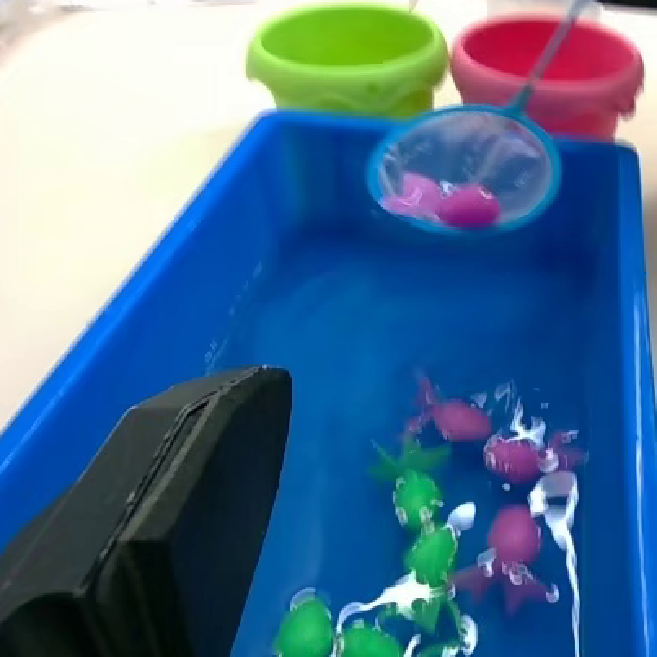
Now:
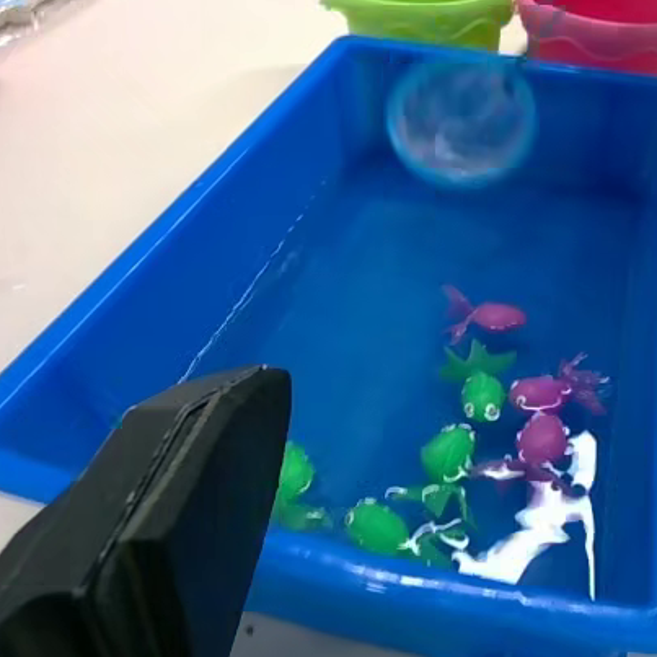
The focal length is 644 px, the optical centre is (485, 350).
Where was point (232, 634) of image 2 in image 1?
on the gripper
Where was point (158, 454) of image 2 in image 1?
on the gripper
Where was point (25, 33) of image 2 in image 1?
out of view
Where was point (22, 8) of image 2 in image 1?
out of view
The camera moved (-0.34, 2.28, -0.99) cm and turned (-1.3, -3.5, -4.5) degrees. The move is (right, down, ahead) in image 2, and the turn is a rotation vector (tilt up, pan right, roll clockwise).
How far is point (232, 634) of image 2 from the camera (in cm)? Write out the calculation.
Same point in image 1: it moves with the camera, so can't triangulate
Depth ≈ 7.5 cm
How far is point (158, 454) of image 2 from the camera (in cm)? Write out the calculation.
Same point in image 1: it moves with the camera, so can't triangulate
Depth ≈ 6.5 cm
